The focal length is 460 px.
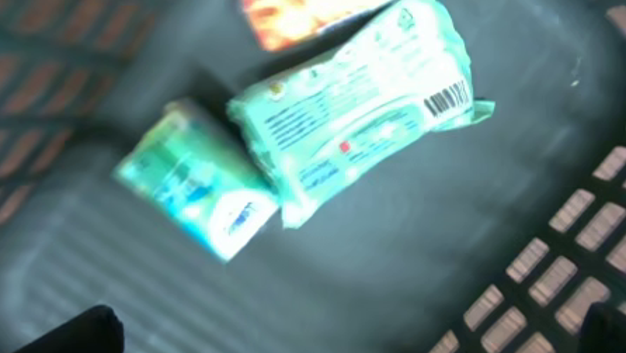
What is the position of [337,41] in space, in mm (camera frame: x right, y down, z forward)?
(13, -71, 239)

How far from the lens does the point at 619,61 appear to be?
237 mm

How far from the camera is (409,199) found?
0.873 feet

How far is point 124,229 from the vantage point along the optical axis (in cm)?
26.8

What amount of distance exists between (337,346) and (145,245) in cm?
13.1

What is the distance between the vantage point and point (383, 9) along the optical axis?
225 mm

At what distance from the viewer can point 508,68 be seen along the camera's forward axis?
25.2 centimetres

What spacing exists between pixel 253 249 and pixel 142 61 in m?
0.120

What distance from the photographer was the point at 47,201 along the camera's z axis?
260 mm

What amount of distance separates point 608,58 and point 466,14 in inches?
3.23

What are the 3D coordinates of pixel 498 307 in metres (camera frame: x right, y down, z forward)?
(0.101, 0.071, 0.244)

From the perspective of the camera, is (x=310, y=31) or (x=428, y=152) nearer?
(x=310, y=31)

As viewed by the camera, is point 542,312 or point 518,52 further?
point 518,52

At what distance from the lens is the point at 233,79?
0.823 feet

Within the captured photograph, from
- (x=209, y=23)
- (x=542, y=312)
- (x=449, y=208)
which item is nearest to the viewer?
(x=542, y=312)

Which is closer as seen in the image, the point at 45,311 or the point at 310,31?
the point at 310,31

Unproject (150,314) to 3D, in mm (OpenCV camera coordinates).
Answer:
(-33, 28, 96)

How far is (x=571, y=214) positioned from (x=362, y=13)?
0.508 ft

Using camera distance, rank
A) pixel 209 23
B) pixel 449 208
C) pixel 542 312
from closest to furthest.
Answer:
1. pixel 542 312
2. pixel 209 23
3. pixel 449 208

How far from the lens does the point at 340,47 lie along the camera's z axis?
22.6 cm

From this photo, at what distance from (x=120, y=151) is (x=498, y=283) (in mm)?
226

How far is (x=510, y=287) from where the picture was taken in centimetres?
24.6

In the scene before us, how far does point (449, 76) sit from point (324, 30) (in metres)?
0.069
